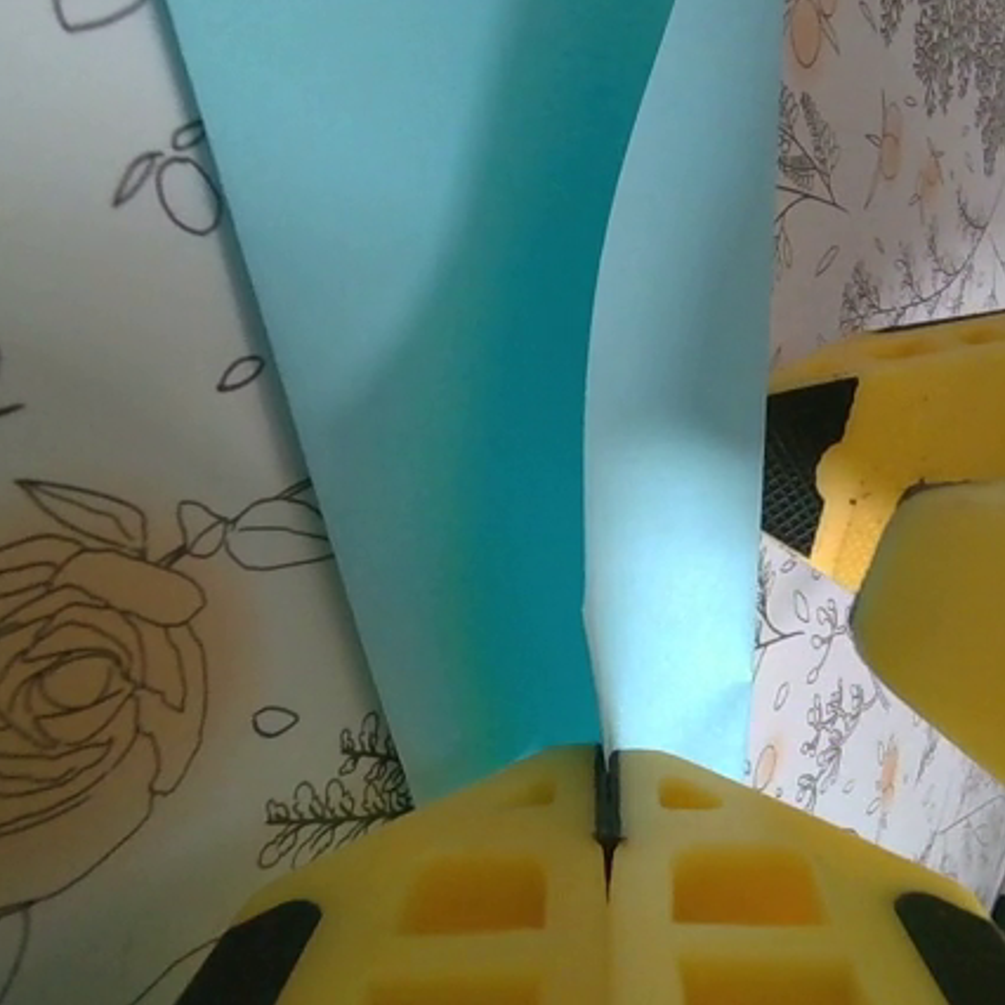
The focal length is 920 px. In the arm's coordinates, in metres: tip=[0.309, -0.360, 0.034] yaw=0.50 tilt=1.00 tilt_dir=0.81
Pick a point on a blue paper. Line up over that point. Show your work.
Blue paper: at (421, 67)
Spot straight below the gripper: (482, 752)
Offset right in the image ≈ -0.012 m
Offset up in the image ≈ 0.069 m
Image right, in the arm's axes = (cos(yaw), sin(yaw)) = (cos(0.50), sin(0.50)) = (0.878, 0.479)
Image up, in the arm's axes = (-sin(yaw), cos(yaw)) = (-0.479, 0.878)
Move = offset right × image right + offset up × image up = -0.012 × (0.878, 0.479) + 0.069 × (-0.479, 0.878) = (-0.044, 0.055) m
Target = tip + move = (0.309, -0.360) + (-0.044, 0.055) = (0.265, -0.305) m
Distance to move = √((-0.044)² + 0.055²) = 0.070 m
Lined up already (within 0.02 m)? 0.070 ≥ 0.02, so no
